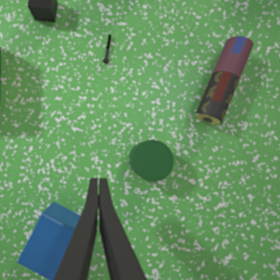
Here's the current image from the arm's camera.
Taking 10 inches as the threshold, is the bolt at x=105, y=58 beyond it from the camera?
Options: No | Yes
Answer: No
Taking 4 inches as the threshold, is the battery at x=223, y=79 beyond it from the camera?
Options: No | Yes
Answer: Yes
Taking 3.9 inches as the threshold, is pixel x=179, y=249 beyond it from the camera?
Options: Yes | No
Answer: Yes
Taking 2 inches as the threshold, is the block at x=49, y=240 beyond it from the camera?
Options: No | Yes
Answer: Yes
Taking 2.9 inches as the threshold, is the cylinder at x=151, y=160 beyond it from the camera?
Options: No | Yes
Answer: Yes
Taking 10 inches as the threshold, is the cube at x=43, y=3 beyond it from the camera?
Options: Yes | No
Answer: No
